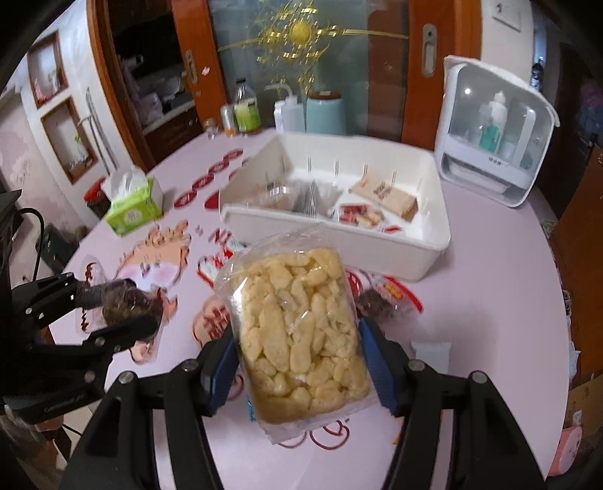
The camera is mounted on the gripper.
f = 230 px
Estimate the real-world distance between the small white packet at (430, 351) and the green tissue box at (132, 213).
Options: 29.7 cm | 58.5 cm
58.5 cm

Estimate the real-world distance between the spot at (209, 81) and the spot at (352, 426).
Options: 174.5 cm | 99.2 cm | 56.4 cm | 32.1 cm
99.2 cm

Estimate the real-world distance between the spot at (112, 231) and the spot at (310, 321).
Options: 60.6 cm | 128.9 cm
60.6 cm

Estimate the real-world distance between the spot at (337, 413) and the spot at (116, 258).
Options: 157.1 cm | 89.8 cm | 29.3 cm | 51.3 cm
51.3 cm

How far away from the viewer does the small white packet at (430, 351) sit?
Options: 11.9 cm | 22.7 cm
22.7 cm

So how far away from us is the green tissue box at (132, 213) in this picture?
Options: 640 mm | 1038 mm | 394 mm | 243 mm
394 mm

